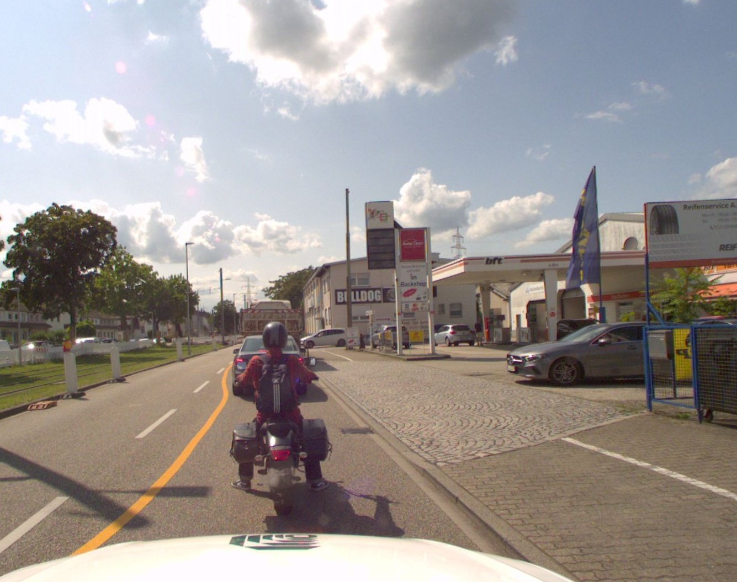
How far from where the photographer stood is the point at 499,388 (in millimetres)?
12465

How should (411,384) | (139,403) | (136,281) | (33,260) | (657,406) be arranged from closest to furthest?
1. (657,406)
2. (139,403)
3. (411,384)
4. (33,260)
5. (136,281)

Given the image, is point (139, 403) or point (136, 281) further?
point (136, 281)

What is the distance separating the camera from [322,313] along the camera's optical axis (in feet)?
196

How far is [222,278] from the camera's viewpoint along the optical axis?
68216mm

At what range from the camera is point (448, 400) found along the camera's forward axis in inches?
429

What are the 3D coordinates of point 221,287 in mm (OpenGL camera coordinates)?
(-19603, 581, -67912)

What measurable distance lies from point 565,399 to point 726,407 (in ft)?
9.76

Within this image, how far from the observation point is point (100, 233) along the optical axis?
37.2 metres

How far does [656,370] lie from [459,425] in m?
3.13

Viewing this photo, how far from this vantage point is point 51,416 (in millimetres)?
9788

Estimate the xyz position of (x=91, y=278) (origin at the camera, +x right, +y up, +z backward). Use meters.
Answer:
(-23.48, 1.17, -41.88)

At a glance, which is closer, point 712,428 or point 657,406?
point 712,428

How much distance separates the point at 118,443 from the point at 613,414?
7.34 meters

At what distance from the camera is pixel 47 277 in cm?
3428

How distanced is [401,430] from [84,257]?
1443 inches

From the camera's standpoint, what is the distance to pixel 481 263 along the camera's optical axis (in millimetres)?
30197

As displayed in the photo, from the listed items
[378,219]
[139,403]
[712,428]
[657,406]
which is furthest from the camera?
[378,219]

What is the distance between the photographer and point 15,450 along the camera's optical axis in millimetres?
6642

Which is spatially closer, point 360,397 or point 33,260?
point 360,397

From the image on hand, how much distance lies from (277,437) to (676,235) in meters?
7.54

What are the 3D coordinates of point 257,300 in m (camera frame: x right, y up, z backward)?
(-6.02, -0.51, -27.79)

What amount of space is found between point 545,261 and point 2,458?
93.4ft
